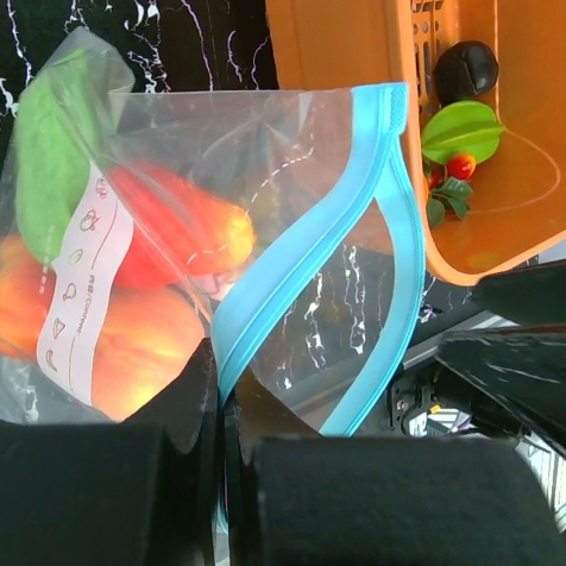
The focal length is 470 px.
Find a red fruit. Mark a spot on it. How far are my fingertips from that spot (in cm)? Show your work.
Where the fingertips would meet: at (222, 350), depth ~ 14.9 cm
Red fruit: at (460, 167), depth ~ 44.6 cm
Forward = object depth - fingertip depth = 44.6 - 14.9 = 29.7 cm
Right of the fingertips ~ 22.7 cm
Down from the fingertips ~ -13.8 cm
Straight-line distance = sqrt(forward**2 + right**2 + down**2) = sqrt(29.7**2 + 22.7**2 + (-13.8)**2) = 39.8 cm
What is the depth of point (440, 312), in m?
0.601
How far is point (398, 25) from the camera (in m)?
0.257
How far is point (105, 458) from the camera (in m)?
0.033
